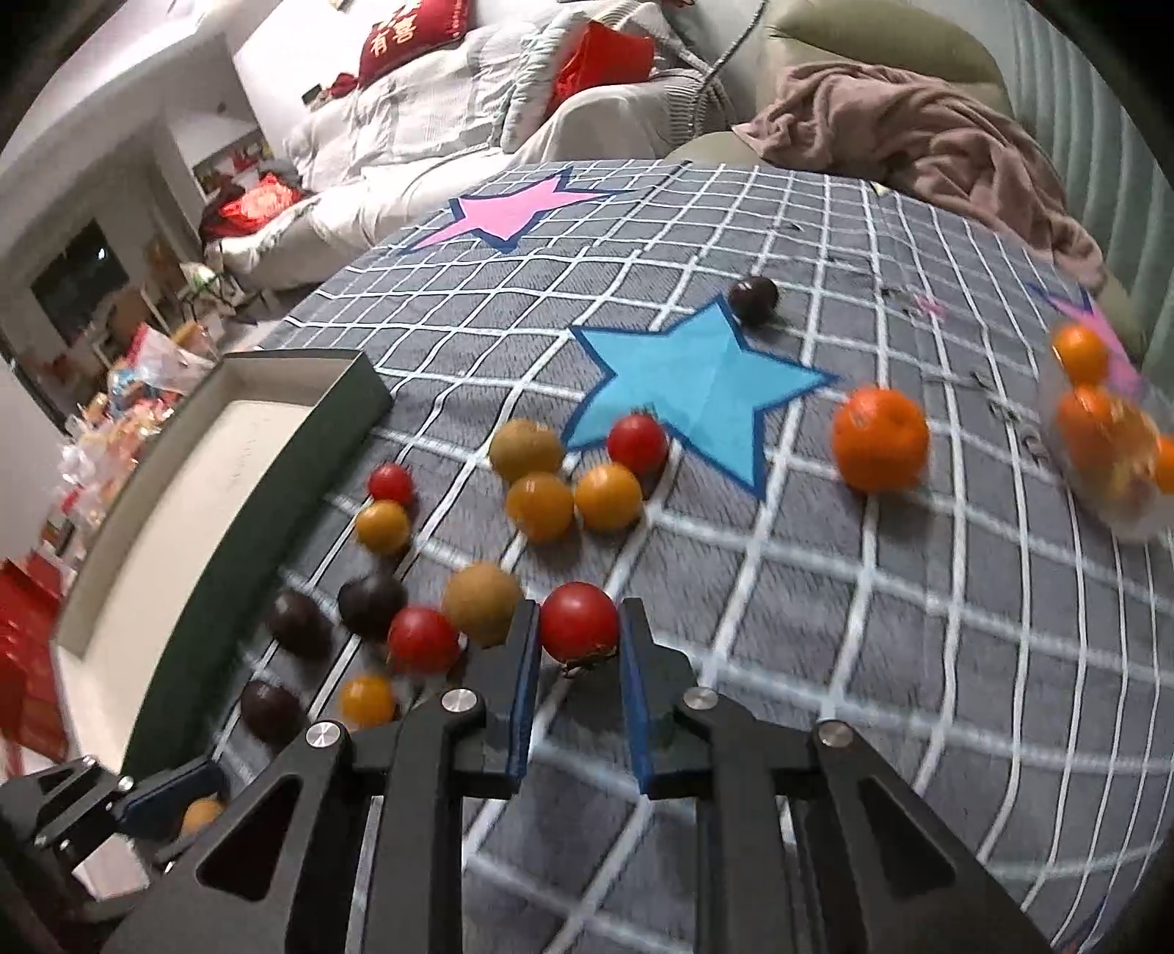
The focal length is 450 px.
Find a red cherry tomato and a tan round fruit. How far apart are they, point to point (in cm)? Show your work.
Red cherry tomato: pixel (577, 617), depth: about 11.3 cm
Tan round fruit: pixel (483, 594), depth: about 13.1 cm
Difference across the image: about 2.8 cm
Depth difference = 13.1 - 11.3 = 1.8 cm
Total distance = sqrt(difference across the image^2 + depth difference^2) = sqrt(2.8^2 + 1.8^2) = 3.3 cm
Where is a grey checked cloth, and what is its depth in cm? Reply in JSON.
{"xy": [813, 588], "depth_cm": 12.8}
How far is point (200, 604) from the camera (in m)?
0.137
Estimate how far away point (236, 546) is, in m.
0.153
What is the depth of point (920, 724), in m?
0.093
